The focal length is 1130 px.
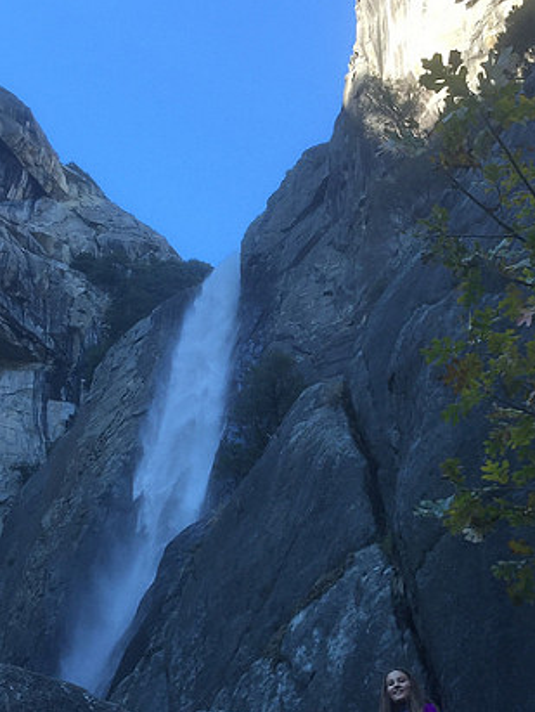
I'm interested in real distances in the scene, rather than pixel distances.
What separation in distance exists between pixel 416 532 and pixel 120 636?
1192 centimetres

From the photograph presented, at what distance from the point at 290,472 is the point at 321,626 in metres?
3.76

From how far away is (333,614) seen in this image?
41.3ft

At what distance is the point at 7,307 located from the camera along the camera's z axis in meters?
34.9

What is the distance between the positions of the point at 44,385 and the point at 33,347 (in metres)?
1.22

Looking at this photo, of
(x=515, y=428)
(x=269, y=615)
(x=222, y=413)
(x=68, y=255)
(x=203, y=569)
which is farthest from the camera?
(x=68, y=255)

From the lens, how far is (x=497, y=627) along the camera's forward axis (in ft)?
33.5

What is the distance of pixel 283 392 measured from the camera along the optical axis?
961 inches

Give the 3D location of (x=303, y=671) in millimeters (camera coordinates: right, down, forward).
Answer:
(398, 3476, 12295)

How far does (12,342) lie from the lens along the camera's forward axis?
34.7 metres

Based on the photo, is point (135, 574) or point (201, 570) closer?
point (201, 570)

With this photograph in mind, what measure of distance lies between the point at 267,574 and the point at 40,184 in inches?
1438

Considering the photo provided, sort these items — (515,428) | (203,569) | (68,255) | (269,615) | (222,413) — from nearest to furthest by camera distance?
1. (515,428)
2. (269,615)
3. (203,569)
4. (222,413)
5. (68,255)

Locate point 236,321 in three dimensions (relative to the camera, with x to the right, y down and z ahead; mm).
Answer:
(-930, -1027, 34577)

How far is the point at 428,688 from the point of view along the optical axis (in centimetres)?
1085

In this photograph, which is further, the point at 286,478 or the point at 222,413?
the point at 222,413

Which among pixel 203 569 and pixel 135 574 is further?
pixel 135 574

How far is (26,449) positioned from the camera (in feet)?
110

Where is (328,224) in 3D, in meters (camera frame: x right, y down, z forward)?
(1.79, -3.84, 33.61)

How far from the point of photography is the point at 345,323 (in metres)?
28.0

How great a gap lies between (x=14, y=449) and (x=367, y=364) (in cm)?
1892

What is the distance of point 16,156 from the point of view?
158 ft

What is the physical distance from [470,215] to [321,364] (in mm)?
8650
